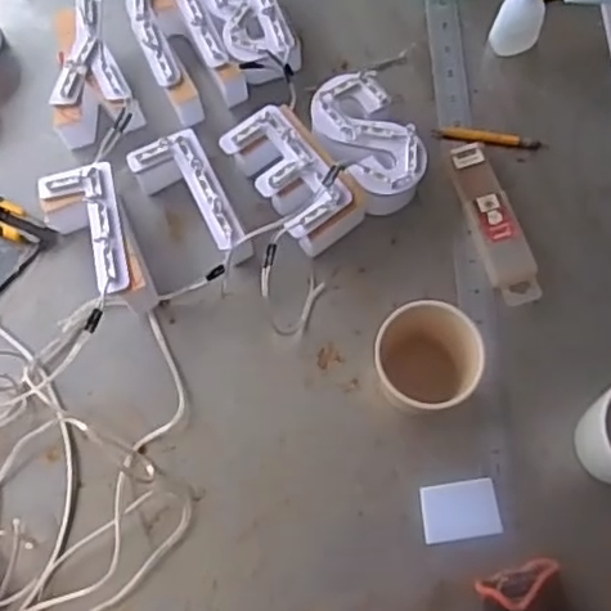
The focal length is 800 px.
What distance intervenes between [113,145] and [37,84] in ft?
0.349

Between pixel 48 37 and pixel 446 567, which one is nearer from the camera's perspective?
pixel 446 567

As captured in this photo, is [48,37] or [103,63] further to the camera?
[48,37]

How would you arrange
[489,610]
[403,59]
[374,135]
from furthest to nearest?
[403,59], [374,135], [489,610]

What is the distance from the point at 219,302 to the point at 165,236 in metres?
0.075

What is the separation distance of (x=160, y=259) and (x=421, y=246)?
8.49 inches

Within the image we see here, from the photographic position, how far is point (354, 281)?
0.649 metres

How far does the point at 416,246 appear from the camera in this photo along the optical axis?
65.1 cm

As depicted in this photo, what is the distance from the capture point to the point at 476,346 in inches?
21.78

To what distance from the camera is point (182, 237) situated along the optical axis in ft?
2.196

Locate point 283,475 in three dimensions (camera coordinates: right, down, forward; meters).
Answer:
(-0.016, 0.126, 0.611)

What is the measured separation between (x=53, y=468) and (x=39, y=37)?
396 millimetres

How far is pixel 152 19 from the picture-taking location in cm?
68.1

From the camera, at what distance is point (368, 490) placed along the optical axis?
1.997 ft

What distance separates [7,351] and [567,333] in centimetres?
44.3

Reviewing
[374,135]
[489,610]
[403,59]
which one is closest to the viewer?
[489,610]

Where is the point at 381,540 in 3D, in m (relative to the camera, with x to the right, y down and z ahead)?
(0.056, 0.171, 0.599)

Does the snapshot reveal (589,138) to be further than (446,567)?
Yes

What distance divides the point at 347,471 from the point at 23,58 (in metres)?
0.471

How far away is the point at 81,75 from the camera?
657 millimetres

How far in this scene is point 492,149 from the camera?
26.91 inches

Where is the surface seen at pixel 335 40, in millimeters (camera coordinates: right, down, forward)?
(27, -245, 720)

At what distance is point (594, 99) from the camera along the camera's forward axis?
697 millimetres
